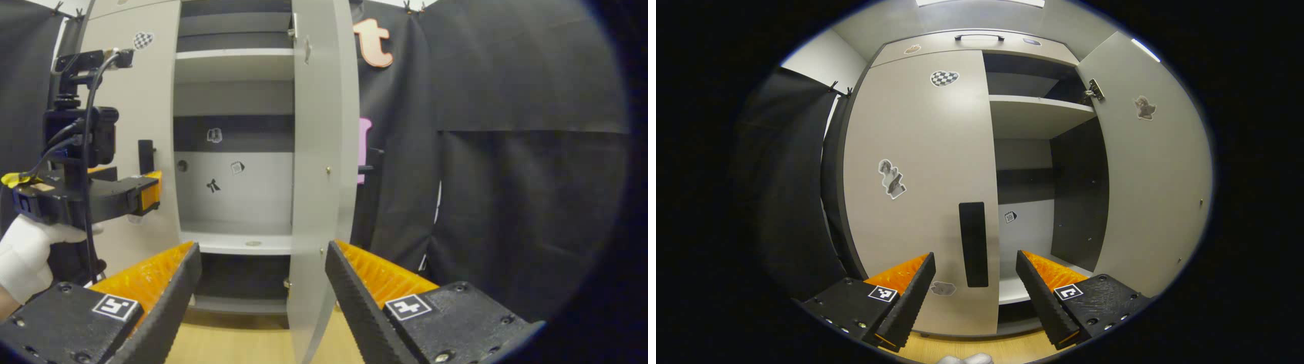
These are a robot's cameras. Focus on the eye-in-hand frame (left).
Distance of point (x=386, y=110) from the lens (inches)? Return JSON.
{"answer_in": 40.0}
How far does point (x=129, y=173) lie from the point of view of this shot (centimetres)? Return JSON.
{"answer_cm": 36.8}
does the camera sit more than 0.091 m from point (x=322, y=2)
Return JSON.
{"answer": true}
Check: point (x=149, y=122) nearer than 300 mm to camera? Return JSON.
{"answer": false}
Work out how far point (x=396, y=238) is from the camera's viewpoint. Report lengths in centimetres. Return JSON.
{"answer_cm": 117.7}
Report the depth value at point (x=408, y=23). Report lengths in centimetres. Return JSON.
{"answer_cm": 98.1}
